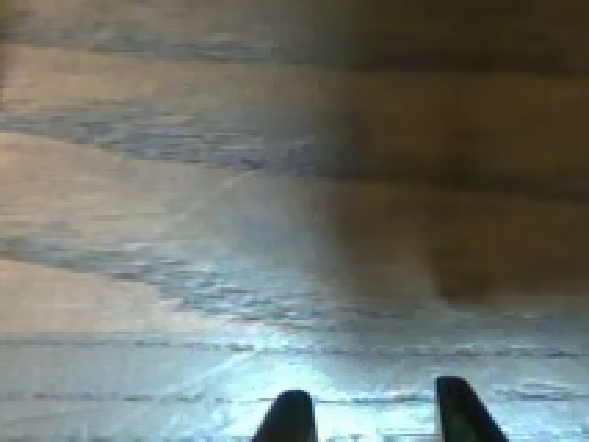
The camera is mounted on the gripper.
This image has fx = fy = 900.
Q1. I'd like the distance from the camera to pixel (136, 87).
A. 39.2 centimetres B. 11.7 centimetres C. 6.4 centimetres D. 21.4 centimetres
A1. B. 11.7 centimetres

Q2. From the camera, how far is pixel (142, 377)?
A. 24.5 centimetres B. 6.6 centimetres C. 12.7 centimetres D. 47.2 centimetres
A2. C. 12.7 centimetres

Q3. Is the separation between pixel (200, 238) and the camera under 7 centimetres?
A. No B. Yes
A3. A. No

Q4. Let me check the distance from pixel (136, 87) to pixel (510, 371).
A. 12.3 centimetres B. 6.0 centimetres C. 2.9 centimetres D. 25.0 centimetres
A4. B. 6.0 centimetres

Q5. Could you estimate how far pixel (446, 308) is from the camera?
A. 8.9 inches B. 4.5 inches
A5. B. 4.5 inches

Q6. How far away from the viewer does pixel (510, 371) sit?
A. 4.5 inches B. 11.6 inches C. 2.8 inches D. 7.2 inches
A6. A. 4.5 inches

